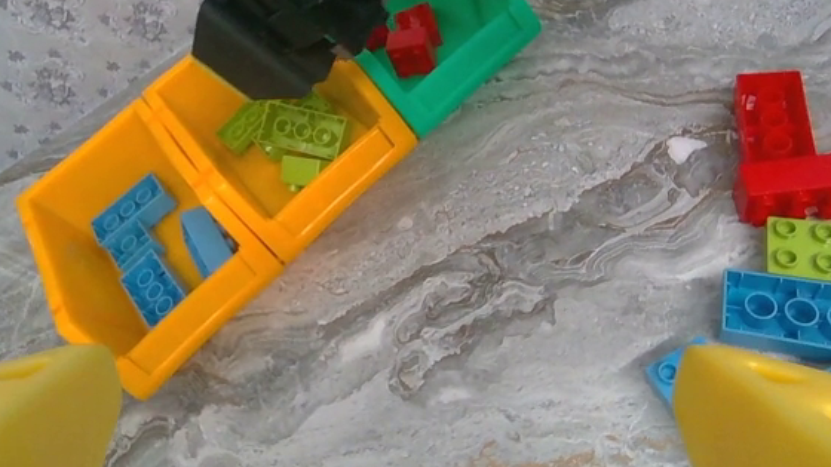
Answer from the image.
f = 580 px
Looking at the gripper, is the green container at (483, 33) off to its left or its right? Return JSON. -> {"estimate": "right"}
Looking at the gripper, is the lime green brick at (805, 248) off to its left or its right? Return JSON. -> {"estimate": "right"}
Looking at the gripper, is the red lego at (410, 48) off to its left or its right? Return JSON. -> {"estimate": "right"}
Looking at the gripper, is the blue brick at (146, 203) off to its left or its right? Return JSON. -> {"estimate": "left"}
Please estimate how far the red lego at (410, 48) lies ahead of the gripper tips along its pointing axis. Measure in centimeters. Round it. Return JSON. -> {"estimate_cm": 36}
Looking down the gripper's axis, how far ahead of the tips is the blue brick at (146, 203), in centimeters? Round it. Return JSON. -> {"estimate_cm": 33}
